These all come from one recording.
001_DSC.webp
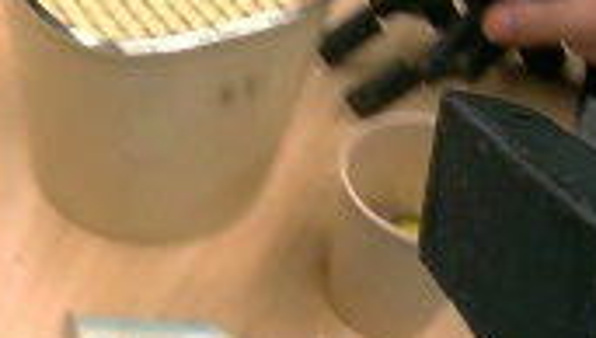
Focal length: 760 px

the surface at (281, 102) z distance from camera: 344 mm
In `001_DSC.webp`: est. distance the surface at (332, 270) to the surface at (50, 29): 166 mm
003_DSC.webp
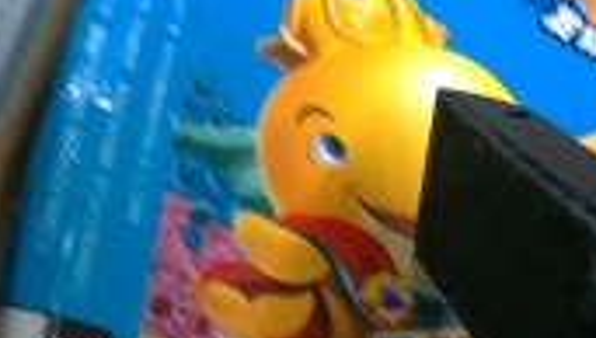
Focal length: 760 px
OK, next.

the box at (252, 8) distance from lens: 123 mm
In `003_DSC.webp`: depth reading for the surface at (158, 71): 114 mm
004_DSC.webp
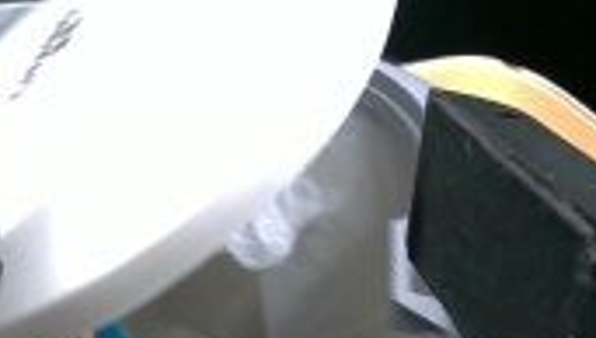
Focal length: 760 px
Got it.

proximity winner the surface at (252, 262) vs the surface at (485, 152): the surface at (485, 152)
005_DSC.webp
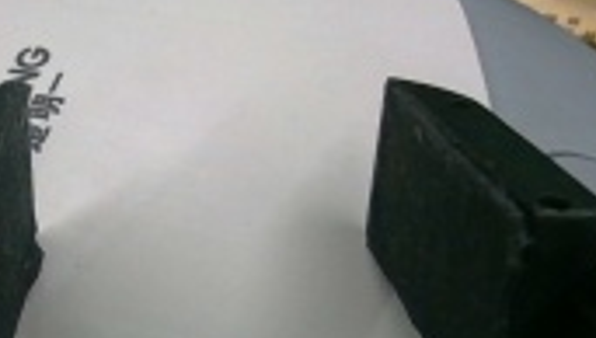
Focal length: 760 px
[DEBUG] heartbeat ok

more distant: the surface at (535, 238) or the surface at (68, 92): the surface at (68, 92)
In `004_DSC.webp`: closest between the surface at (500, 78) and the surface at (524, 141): the surface at (524, 141)
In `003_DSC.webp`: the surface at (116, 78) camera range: 111 mm
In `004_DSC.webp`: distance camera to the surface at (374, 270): 266 mm
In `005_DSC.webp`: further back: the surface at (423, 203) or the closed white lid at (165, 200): the closed white lid at (165, 200)
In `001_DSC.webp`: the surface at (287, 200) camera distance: 410 mm
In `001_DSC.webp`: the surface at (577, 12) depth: 421 mm
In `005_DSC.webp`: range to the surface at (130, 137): 128 mm
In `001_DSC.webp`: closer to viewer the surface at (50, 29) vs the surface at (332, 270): the surface at (50, 29)
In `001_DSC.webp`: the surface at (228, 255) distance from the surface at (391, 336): 85 mm
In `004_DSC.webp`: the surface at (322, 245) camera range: 275 mm
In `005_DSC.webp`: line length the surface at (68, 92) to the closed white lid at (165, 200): 27 mm
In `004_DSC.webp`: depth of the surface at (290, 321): 296 mm
